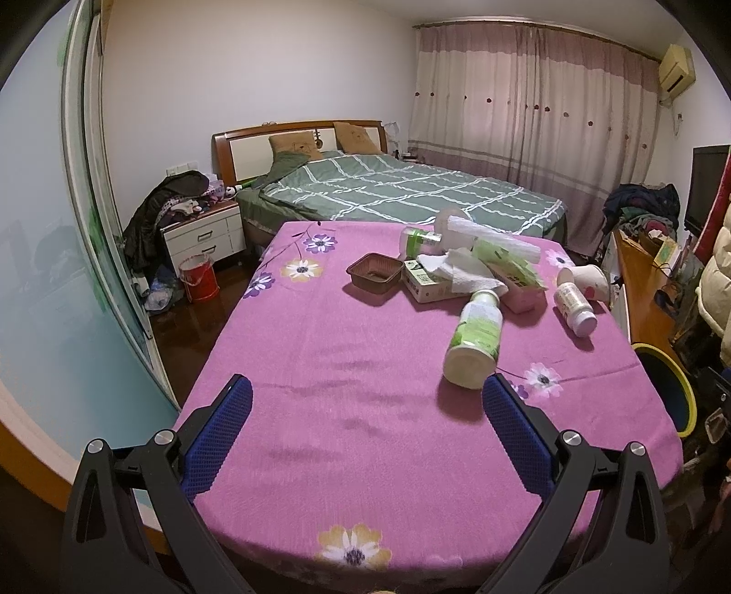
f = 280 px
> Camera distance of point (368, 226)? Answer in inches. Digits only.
22.3
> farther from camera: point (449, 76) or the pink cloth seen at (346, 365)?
point (449, 76)
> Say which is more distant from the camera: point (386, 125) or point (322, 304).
point (386, 125)
